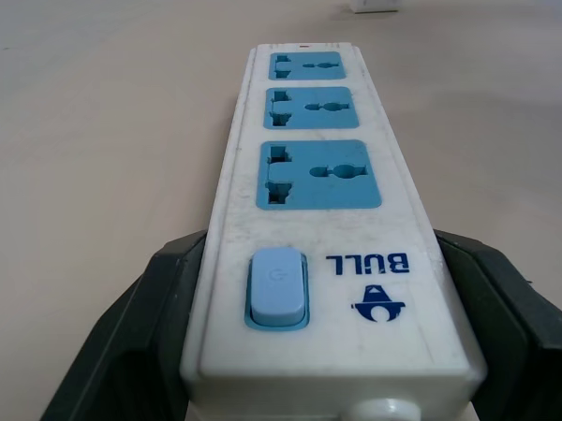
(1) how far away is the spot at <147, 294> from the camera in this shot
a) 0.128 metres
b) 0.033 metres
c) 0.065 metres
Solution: c
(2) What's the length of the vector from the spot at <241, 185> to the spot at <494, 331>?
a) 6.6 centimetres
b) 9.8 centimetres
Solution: a
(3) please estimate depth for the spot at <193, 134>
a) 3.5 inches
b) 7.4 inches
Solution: b
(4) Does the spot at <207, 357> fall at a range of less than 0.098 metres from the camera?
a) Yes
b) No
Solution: a
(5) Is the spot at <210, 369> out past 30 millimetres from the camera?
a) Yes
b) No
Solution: a
